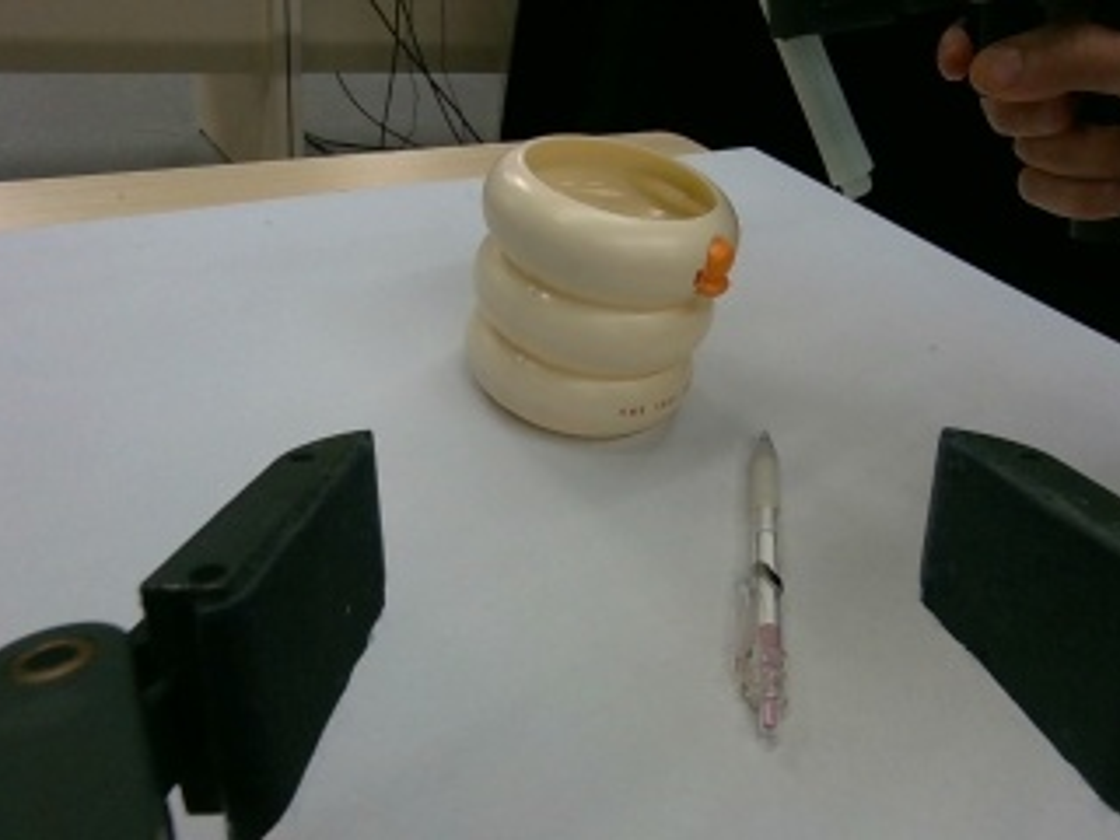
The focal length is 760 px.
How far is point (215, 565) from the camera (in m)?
0.065
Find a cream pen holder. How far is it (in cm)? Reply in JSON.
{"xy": [614, 225], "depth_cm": 26.1}
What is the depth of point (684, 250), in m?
0.268
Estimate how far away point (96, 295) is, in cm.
32.9
